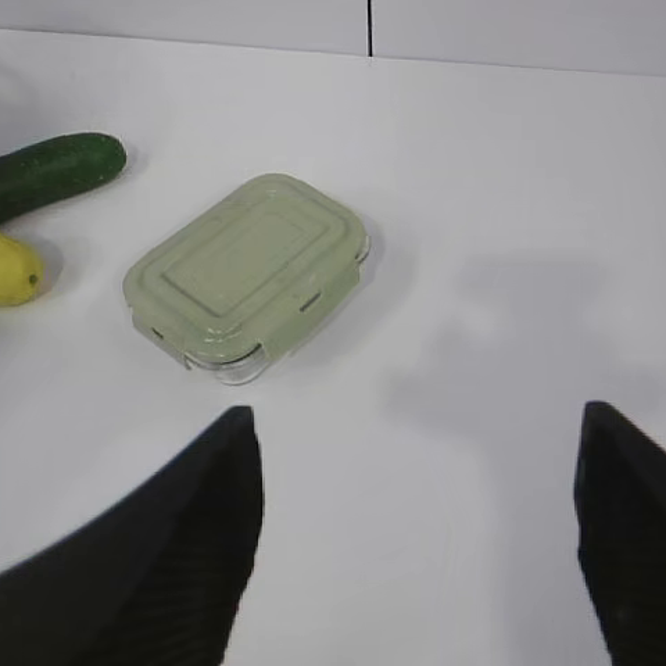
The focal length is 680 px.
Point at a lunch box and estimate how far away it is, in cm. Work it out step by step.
Location: (247, 271)
Edge pixels: (158, 347), (347, 207)
Apparent size = √((347 - 158)² + (347 - 207)²) = 235 px
Physical size ≈ 14.7 cm
Depth = focal length × physical size / apparent size = 680 × 14.7 / 235 = 42.5 cm
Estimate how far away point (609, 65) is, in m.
0.642
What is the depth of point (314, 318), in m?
0.423
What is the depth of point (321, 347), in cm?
45.5
